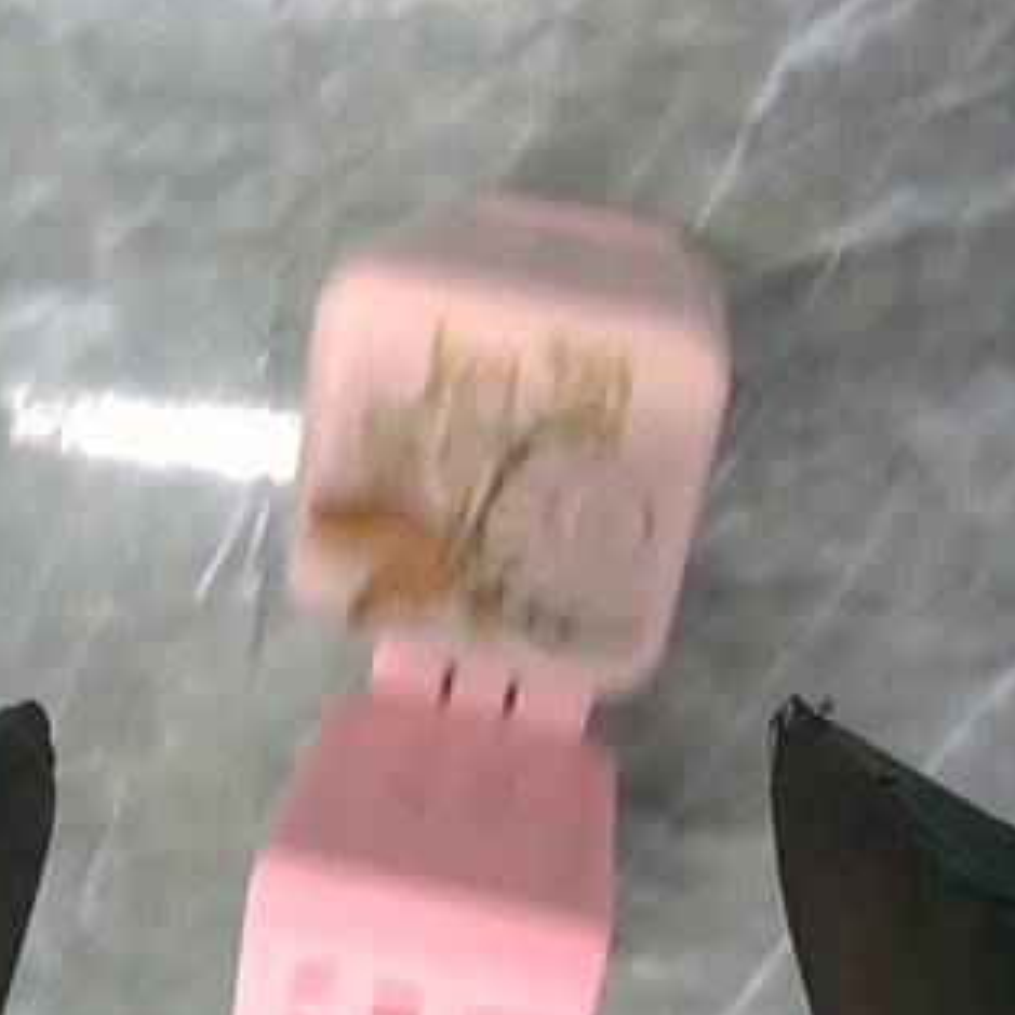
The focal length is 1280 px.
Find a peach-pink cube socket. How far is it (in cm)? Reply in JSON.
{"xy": [429, 906], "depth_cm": 19.9}
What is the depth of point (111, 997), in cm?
33.7
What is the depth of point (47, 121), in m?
0.251
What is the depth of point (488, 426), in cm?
17.1
